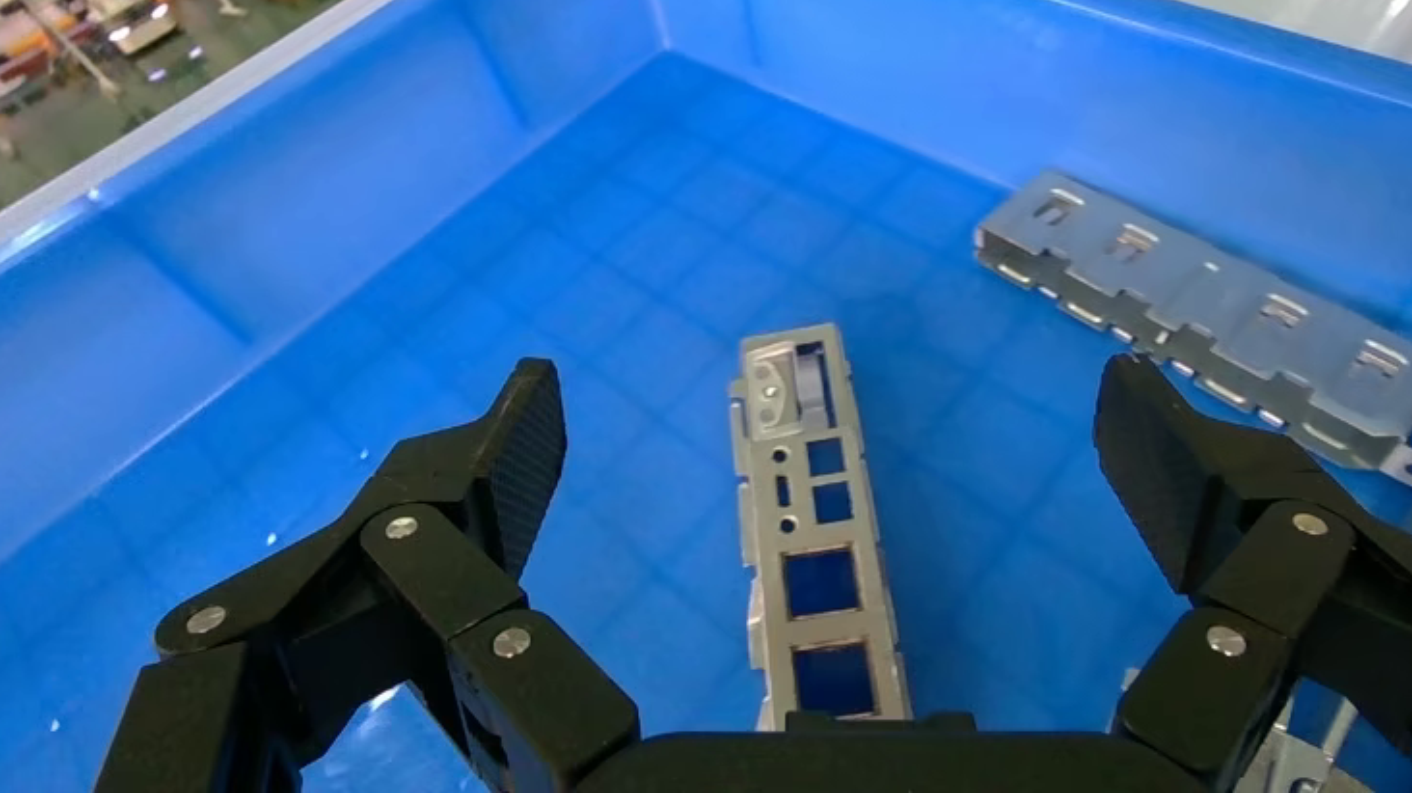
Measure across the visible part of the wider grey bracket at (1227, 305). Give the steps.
True span: about 3.5 cm
Edges: (1193, 379), (1249, 261)
Span in pixels = sqrt((1249 - 1193)^2 + (379 - 261)^2) = 131 px
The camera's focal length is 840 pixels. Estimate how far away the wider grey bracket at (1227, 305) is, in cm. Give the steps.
Depth = focal length * true span / span in pixels = 840 * 3.5 / 131 = 22.4 cm
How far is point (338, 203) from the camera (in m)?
0.270
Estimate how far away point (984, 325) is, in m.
0.238
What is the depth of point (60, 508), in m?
0.250
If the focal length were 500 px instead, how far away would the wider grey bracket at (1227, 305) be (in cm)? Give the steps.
Depth = focal length * true span / span in pixels = 500 * 3.5 / 131 = 13.4 cm
